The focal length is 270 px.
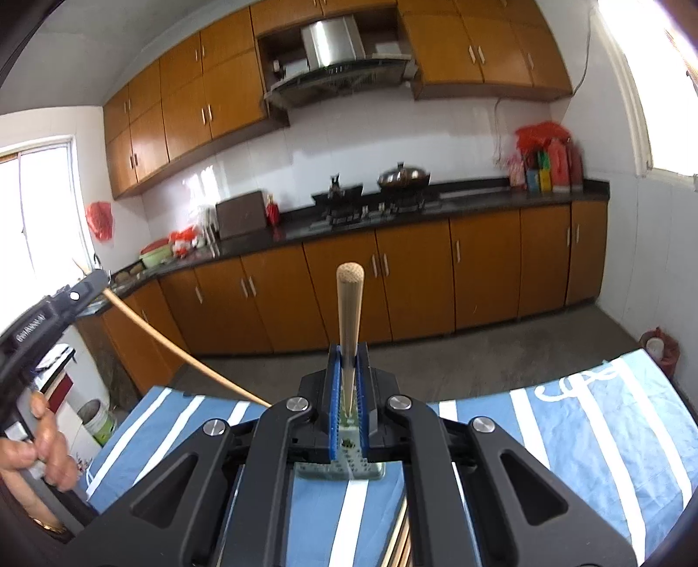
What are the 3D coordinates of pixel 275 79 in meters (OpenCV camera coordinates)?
(-0.497, -1.379, 1.390)

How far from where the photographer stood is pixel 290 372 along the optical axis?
158.0 centimetres

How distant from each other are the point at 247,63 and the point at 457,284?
1.850m

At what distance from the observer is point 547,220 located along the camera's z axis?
117.0cm

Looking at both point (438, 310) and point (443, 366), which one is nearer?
point (443, 366)

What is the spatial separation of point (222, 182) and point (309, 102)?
2.987 ft

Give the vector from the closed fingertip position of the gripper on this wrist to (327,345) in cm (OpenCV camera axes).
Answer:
(-13.1, 34.8, 150.4)

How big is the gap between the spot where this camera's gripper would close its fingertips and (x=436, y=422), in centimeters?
6.6

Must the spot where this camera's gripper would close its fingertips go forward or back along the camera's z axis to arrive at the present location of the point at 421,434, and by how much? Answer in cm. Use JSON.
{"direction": "back", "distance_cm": 6.5}

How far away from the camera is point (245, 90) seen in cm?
124.6

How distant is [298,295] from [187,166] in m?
1.500

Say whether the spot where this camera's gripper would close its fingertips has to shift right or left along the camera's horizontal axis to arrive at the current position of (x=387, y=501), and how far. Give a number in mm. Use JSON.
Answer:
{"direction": "right", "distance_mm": 51}

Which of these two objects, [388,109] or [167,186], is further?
[167,186]

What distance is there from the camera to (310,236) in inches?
53.88

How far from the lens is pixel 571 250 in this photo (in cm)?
119.6

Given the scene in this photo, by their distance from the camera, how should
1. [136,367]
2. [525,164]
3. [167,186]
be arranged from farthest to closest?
[167,186] > [525,164] > [136,367]

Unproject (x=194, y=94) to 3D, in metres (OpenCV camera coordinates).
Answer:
(-1.032, -1.266, 1.254)

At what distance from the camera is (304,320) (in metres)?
1.573

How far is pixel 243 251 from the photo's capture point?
143.7 cm

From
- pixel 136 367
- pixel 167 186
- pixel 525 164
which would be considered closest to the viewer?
pixel 136 367

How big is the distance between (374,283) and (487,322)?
0.743 m

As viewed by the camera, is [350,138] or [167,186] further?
[167,186]

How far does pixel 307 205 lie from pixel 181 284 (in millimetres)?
1055

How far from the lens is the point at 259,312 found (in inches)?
62.31

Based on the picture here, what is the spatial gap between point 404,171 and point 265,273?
963mm

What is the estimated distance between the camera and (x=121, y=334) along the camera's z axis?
1.194 meters

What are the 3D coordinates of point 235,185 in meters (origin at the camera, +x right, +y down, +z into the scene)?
(-0.878, -0.762, 1.865)
